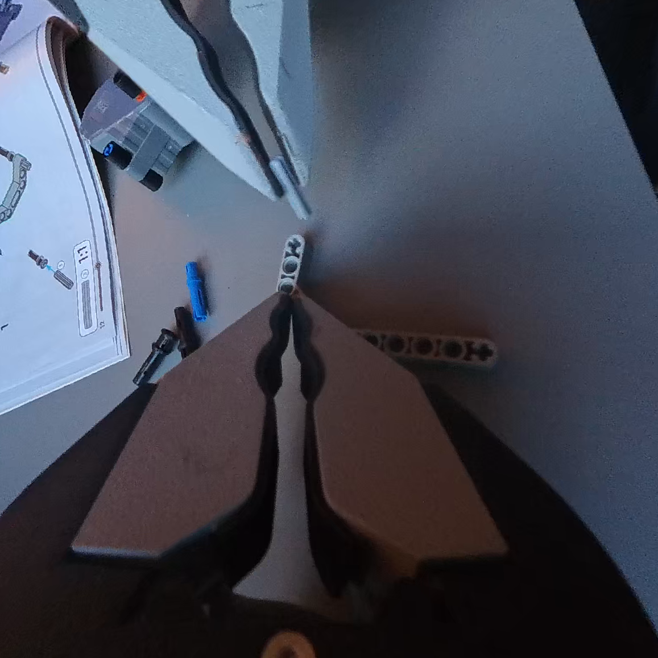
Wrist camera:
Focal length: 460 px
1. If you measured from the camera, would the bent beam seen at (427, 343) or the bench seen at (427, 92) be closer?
The bent beam
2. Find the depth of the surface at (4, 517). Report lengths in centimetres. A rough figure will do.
6 centimetres
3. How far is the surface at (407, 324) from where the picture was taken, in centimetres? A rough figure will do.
15 centimetres
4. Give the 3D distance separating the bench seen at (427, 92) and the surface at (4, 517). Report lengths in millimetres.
174 millimetres
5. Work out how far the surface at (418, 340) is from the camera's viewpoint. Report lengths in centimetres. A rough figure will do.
14 centimetres
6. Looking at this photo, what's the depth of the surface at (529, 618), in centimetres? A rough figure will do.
6 centimetres
